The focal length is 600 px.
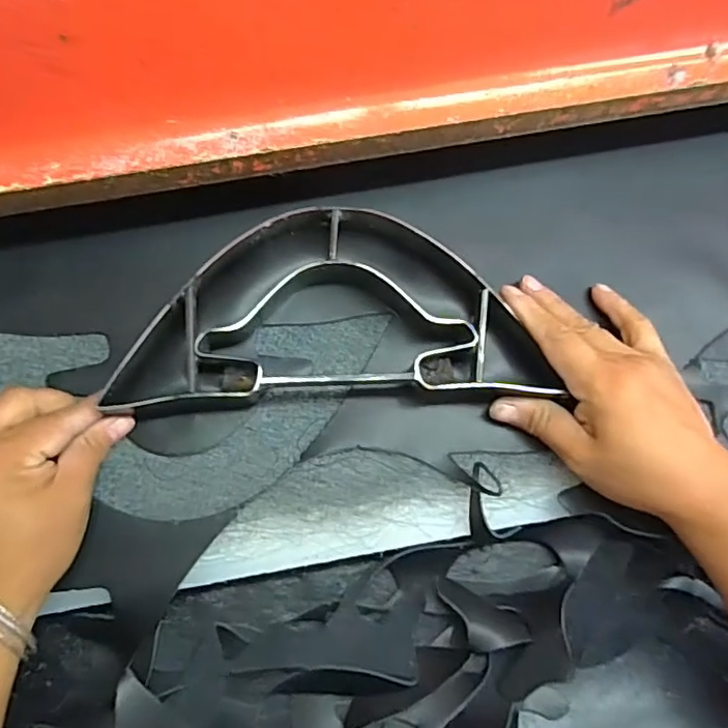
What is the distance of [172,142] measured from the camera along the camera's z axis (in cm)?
32.4

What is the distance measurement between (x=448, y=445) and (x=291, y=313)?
5.01 inches

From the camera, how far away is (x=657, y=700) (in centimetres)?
36.7

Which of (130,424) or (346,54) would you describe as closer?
(346,54)

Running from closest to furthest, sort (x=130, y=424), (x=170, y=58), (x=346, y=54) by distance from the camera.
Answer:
(x=170, y=58) < (x=346, y=54) < (x=130, y=424)

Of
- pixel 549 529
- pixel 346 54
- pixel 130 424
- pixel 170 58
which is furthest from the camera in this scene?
pixel 549 529

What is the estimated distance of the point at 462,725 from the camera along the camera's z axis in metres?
0.353

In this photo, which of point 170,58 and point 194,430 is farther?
point 194,430

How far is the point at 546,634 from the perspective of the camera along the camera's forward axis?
351mm

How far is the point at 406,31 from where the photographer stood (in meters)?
0.301

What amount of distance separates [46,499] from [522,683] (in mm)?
276

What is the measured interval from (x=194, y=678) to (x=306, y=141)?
314 millimetres

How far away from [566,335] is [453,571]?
0.533 ft

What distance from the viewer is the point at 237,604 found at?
368 millimetres

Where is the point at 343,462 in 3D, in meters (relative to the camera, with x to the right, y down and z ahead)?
(-0.013, 0.058, 0.359)

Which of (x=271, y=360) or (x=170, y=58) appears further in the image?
(x=271, y=360)

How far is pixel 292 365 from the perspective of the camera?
37.0 centimetres

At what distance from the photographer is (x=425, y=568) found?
1.245 ft

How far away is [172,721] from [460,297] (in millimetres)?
296

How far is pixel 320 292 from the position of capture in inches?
15.23

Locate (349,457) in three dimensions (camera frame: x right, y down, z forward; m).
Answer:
(-0.009, 0.055, 0.360)

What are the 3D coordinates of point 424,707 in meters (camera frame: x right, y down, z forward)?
(0.033, 0.193, 0.351)

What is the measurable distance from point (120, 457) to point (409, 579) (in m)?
0.190
